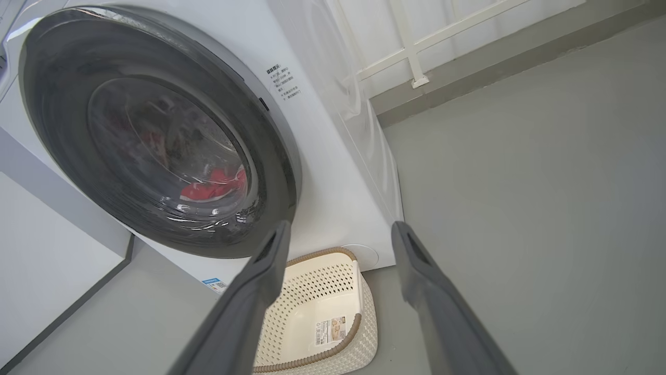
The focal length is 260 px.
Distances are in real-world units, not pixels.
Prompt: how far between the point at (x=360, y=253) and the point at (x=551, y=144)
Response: 55.7 cm

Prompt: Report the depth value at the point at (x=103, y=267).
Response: 150.3 cm

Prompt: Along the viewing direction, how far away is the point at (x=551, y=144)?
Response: 62.6 cm

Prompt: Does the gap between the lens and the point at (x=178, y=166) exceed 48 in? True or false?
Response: false

